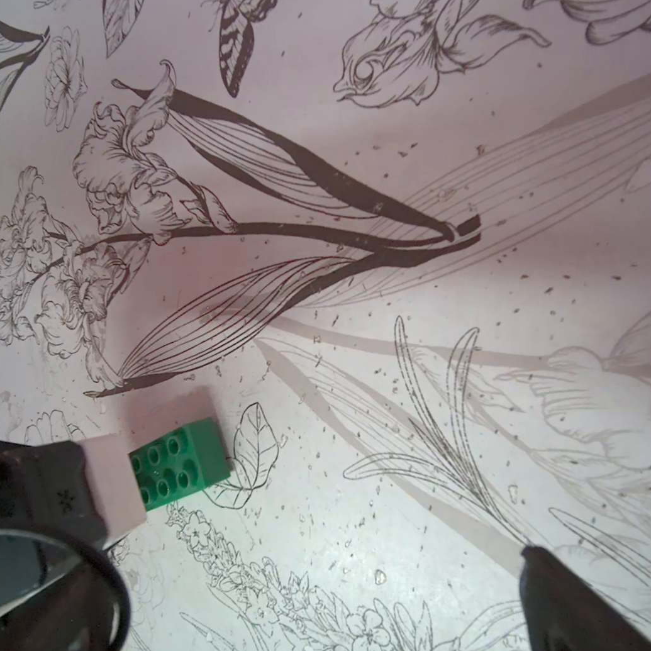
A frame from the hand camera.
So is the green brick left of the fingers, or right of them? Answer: left
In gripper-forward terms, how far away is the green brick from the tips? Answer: 10.3 centimetres
